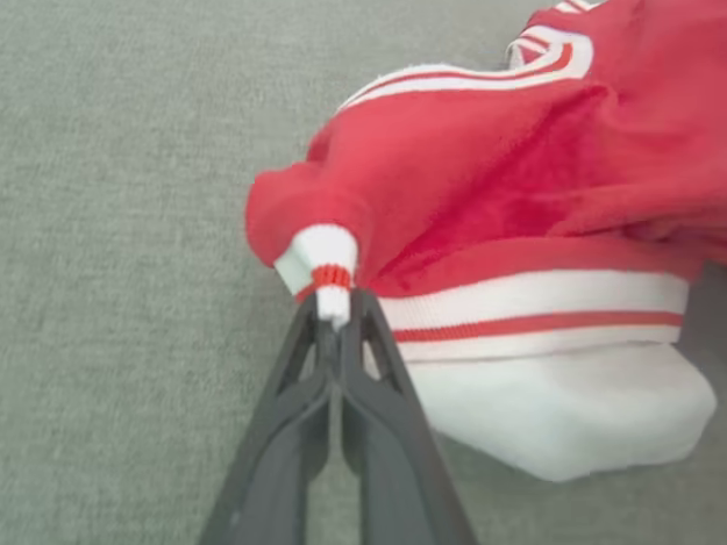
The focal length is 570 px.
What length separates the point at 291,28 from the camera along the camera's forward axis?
0.26 metres

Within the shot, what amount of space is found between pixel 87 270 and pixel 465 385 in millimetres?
109

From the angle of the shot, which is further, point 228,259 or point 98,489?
point 228,259

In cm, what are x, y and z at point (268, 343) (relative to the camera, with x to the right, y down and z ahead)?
(-2.7, 2.0, 15.3)

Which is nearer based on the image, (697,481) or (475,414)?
(475,414)

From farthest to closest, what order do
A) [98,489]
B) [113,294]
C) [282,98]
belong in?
[282,98], [113,294], [98,489]

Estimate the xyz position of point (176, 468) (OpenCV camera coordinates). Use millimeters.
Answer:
(-45, 48, 130)

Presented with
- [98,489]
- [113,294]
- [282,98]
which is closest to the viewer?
[98,489]

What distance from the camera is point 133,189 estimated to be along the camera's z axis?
0.576 ft

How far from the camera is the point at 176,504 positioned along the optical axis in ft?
0.41

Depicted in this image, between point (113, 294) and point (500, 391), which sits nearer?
point (500, 391)

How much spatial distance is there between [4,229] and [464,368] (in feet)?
0.45

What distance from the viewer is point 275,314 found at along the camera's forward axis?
0.521 feet

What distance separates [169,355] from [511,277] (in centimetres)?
9.0

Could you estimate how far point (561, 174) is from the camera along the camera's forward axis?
0.16 m

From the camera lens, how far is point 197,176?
0.18 metres

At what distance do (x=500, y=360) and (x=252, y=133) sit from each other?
123 mm

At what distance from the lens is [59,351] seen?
5.50 inches

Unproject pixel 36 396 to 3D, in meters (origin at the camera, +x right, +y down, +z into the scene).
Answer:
(-0.082, 0.031, 0.132)

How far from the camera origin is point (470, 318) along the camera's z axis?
0.13m

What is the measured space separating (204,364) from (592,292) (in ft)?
0.33

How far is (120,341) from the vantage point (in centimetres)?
14.5

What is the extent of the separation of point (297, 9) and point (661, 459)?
244mm
